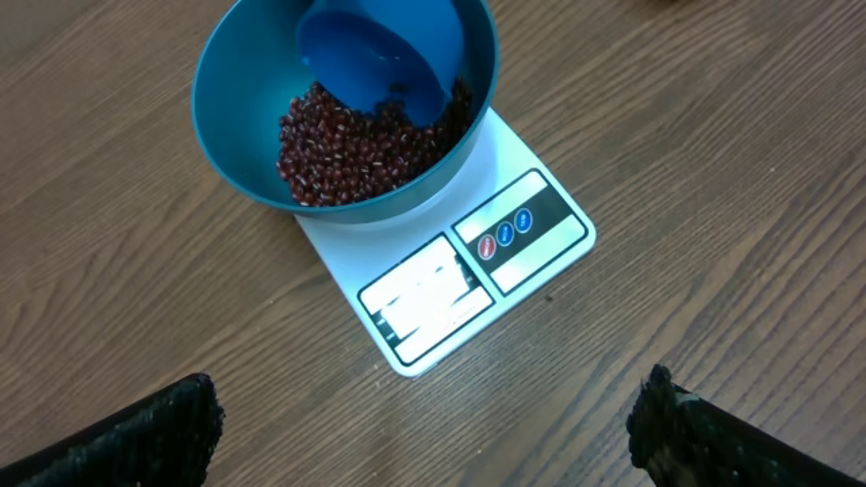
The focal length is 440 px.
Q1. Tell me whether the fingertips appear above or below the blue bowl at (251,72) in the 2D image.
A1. below

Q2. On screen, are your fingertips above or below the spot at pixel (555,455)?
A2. above

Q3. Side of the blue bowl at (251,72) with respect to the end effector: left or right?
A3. left

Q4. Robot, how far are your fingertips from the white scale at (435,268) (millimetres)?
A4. 180mm

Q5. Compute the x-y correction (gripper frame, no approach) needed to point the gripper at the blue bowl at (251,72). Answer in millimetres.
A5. 113mm to the left; 49mm up

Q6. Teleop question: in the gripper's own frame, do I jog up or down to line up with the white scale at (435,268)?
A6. down

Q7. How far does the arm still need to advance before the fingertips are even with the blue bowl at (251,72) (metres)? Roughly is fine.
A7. 0.22m

